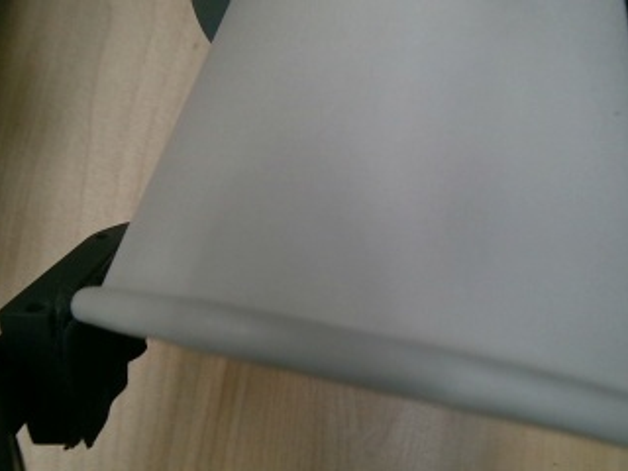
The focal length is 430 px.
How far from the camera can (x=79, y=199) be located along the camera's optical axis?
0.481 feet

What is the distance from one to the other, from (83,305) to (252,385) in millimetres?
99

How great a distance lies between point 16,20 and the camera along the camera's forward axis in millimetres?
148

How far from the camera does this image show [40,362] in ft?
0.21

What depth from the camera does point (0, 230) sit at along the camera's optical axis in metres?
0.14

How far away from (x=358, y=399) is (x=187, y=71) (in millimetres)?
139

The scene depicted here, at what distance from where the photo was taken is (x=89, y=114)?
15.0 cm

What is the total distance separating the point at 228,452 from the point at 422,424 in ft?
0.24

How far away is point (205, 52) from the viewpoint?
161 millimetres

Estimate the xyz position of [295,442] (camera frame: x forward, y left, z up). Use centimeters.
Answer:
(15.4, 0.7, -7.5)

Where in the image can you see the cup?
(407,177)

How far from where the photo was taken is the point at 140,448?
0.469ft

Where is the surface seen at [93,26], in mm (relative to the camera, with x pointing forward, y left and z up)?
(153, 82, 78)

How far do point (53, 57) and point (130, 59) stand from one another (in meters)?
0.03

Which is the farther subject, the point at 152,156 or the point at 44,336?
the point at 152,156

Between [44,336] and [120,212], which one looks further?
[120,212]

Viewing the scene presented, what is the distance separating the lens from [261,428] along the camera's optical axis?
152 millimetres
